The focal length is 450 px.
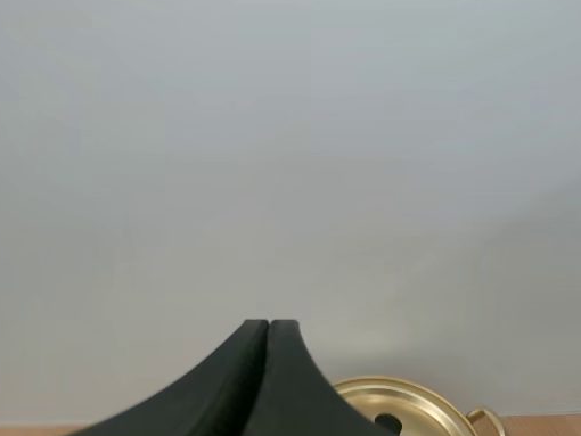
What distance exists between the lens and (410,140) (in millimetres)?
366

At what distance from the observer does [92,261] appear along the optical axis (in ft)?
1.353

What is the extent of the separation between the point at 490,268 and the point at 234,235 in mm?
247

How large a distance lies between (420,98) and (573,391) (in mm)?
390

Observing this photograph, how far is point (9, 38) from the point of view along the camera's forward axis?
0.334 metres

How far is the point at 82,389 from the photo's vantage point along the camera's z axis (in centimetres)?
47.2

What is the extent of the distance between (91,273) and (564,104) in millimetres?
440

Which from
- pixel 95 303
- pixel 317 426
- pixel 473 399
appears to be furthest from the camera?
pixel 473 399

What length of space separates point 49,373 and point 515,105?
0.513m

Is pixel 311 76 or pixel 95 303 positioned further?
pixel 95 303

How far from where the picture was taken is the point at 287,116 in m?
0.358

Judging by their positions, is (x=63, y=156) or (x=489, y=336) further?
(x=489, y=336)

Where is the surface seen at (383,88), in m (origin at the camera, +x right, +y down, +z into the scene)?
(0.074, -0.103, 0.349)

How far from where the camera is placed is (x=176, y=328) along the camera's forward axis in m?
0.442

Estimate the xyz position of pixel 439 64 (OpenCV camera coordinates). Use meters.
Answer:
(0.116, -0.120, 0.341)

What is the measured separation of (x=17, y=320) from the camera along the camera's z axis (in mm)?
438

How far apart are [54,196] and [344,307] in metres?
0.279

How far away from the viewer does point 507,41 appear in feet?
1.096

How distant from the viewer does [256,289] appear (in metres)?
0.425

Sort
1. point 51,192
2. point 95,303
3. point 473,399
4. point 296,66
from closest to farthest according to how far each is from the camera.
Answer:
1. point 296,66
2. point 51,192
3. point 95,303
4. point 473,399

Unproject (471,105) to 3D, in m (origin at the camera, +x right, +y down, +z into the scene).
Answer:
(0.148, -0.092, 0.354)

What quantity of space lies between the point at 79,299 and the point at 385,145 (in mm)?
318

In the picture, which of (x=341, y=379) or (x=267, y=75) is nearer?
(x=267, y=75)
